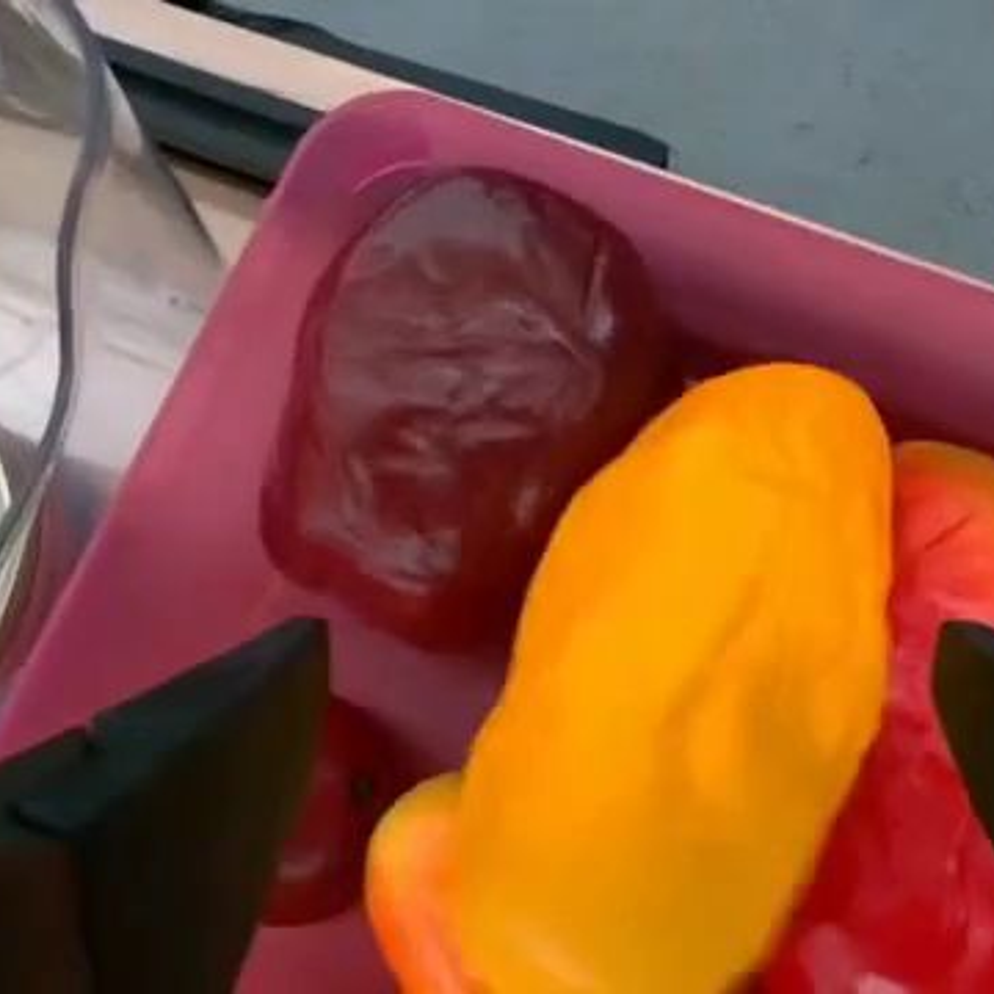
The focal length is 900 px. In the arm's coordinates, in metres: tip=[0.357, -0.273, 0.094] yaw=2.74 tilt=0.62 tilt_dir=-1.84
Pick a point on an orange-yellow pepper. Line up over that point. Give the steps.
Orange-yellow pepper: pixel (702, 664)
Going straight down, the gripper lands at: (636, 662)
Error right in the picture ≈ 0.010 m
Error up in the picture ≈ 0.000 m
Picture right, in the arm's axes = (cos(yaw), sin(yaw)) = (cos(2.74), sin(2.74)) = (-0.920, 0.391)
Picture up, in the arm's axes = (-sin(yaw), cos(yaw)) = (-0.391, -0.920)
Move = error right × picture right + error up × picture up = 0.010 × (-0.920, 0.391) + 0.000 × (-0.391, -0.920) = (-0.009, 0.004) m
New position = tip + move = (0.357, -0.273) + (-0.009, 0.004) = (0.348, -0.269) m
Distance to move = √((-0.009)² + 0.004²) = 0.010 m
Lined up before moving (within 0.02 m)? 0.010 < 0.02, so yes
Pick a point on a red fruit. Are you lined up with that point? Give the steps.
Red fruit: pixel (920, 807)
Going straight down, the gripper lands at: (636, 662)
Error right in the picture ≈ 0.046 m
Error up in the picture ≈ -0.021 m
Picture right, in the arm's axes = (cos(yaw), sin(yaw)) = (cos(2.74), sin(2.74)) = (-0.920, 0.391)
Picture up, in the arm's axes = (-sin(yaw), cos(yaw)) = (-0.391, -0.920)
Move = error right × picture right + error up × picture up = 0.046 × (-0.920, 0.391) + (-0.021) × (-0.391, -0.920) = (-0.034, 0.037) m
New position = tip + move = (0.357, -0.273) + (-0.034, 0.037) = (0.323, -0.236) m
Distance to move = √((-0.034)² + 0.037²) = 0.050 m
Lined up (within 0.02 m)? 0.050 ≥ 0.02, so no
